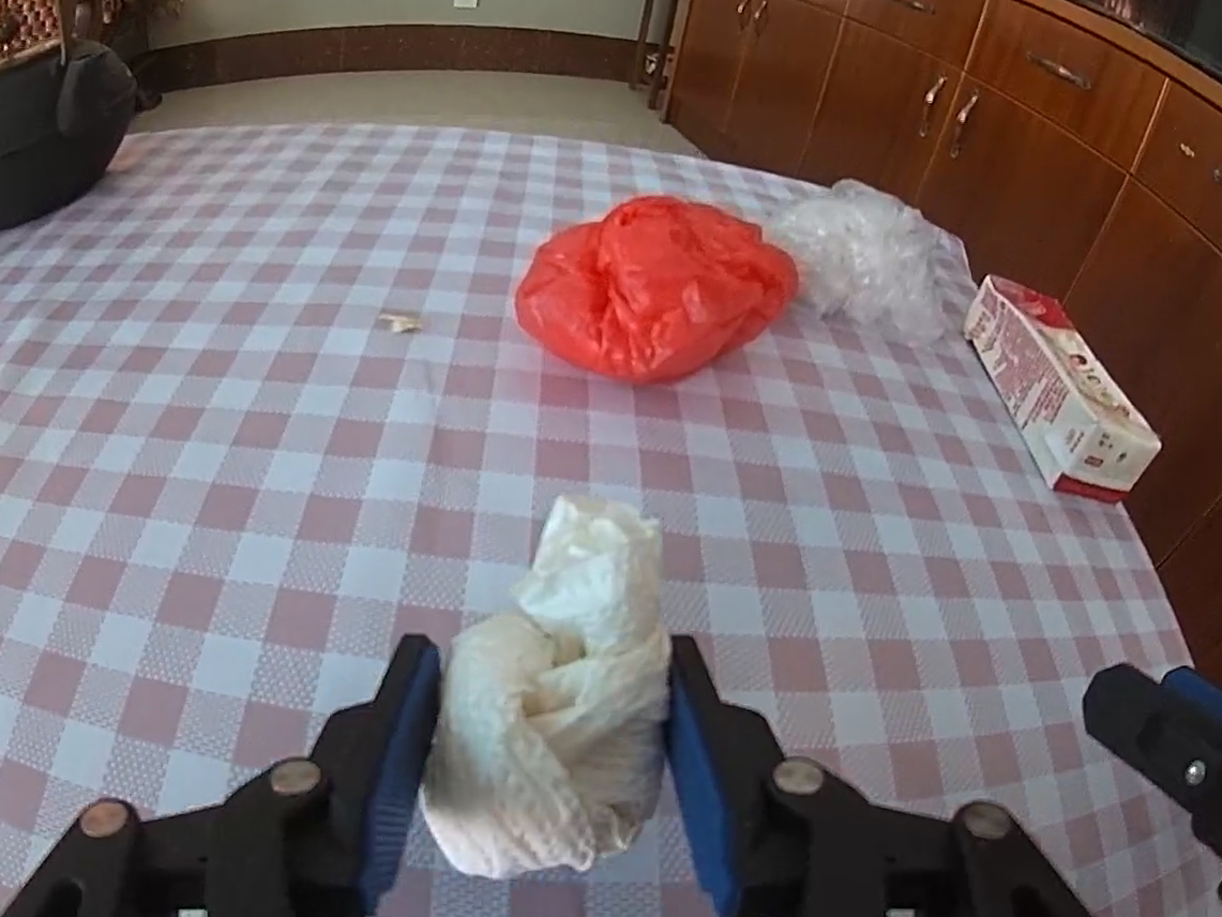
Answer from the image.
Vertical direction in the photo, the white paper towel at pixel (546, 755) to the red plastic bag at pixel (642, 296): up.
Against the white paper towel at pixel (546, 755), in depth from the camera, the red plastic bag at pixel (642, 296) is farther.
